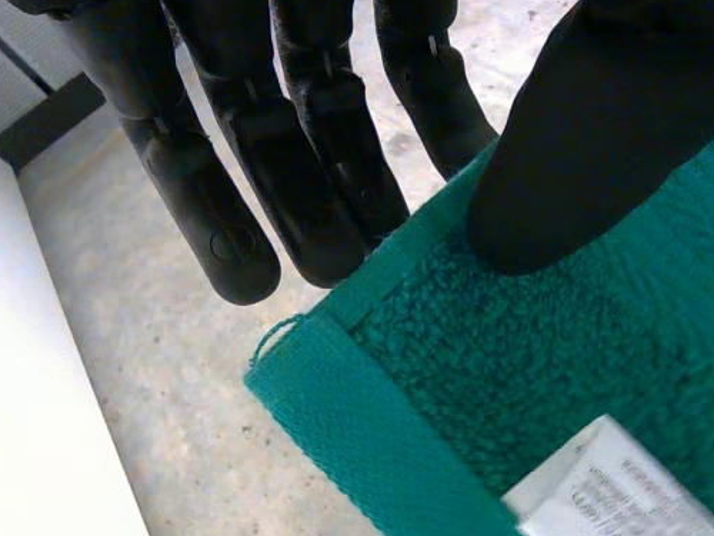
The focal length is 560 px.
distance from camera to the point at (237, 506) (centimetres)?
Maybe 57.9cm.
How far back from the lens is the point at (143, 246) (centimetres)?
The depth is 90.0cm.
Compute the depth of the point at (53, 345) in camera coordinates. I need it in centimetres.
That's 75.3cm.
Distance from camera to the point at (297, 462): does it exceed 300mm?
Yes
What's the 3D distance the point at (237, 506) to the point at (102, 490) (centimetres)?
They're about 14.2cm apart.
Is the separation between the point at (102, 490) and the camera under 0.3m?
No
